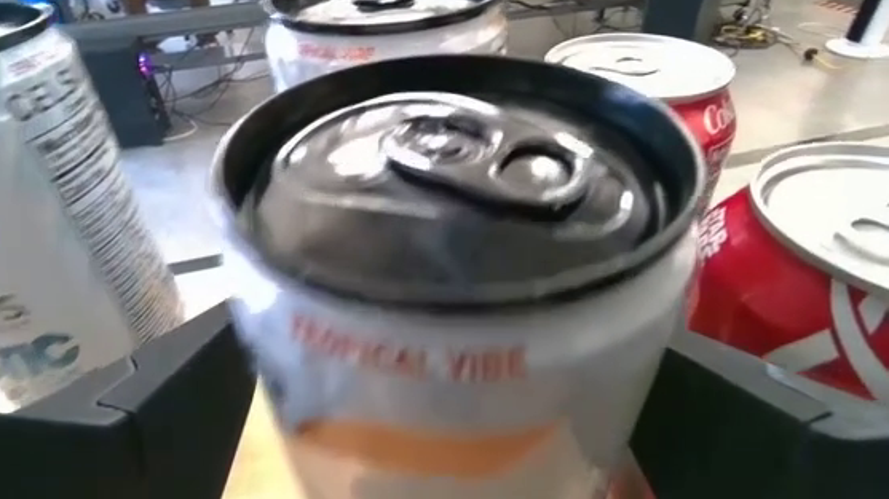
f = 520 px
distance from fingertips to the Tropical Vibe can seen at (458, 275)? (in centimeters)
Distance is 5.0 centimeters.
